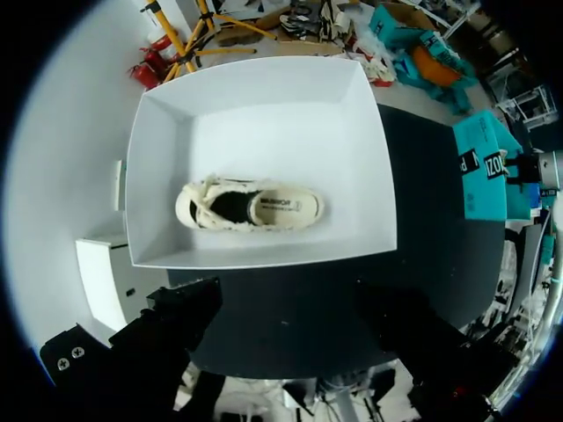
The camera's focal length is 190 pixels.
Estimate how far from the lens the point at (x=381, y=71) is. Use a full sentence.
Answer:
Along the camera's viewing axis, the point at (x=381, y=71) is 38.6 inches out.
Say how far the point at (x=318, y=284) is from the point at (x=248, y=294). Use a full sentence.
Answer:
The direct distance between the point at (x=318, y=284) and the point at (x=248, y=294) works out to 5.6 inches.
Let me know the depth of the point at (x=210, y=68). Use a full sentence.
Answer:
The depth of the point at (x=210, y=68) is 7.8 inches.
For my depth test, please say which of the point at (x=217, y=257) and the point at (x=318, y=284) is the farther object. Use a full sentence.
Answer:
Checking the point at (x=217, y=257) against the point at (x=318, y=284), the farther from the camera turns out to be the point at (x=318, y=284).
